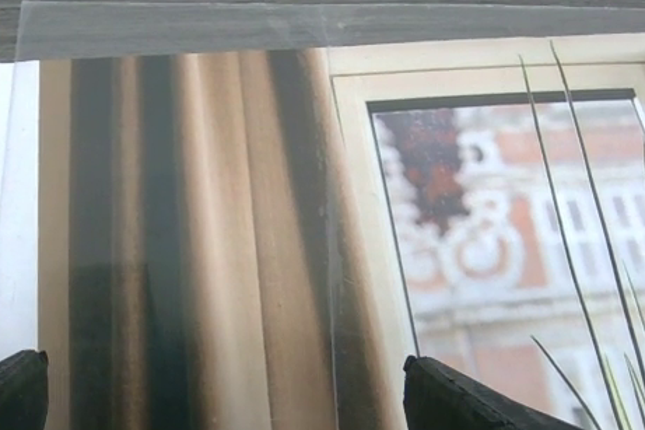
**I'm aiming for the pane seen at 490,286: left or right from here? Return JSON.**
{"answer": "right"}

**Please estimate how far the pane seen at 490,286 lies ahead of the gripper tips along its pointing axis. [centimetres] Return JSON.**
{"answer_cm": 4.5}

